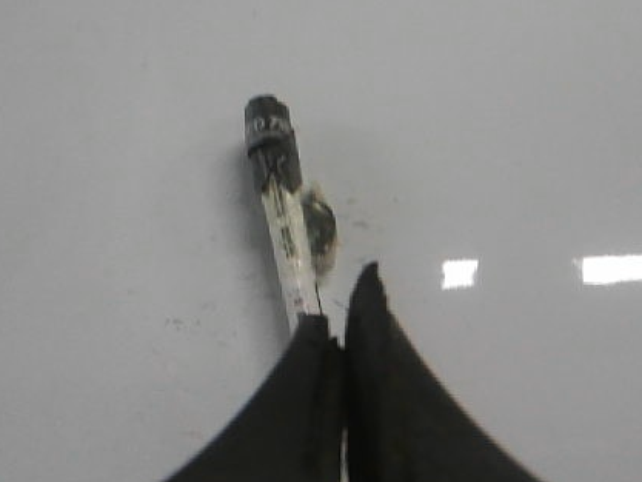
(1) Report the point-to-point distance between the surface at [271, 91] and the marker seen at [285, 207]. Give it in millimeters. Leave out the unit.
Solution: 64
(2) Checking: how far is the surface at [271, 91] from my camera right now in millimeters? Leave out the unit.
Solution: 348
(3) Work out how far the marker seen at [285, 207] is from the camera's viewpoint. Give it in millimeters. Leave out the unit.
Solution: 316
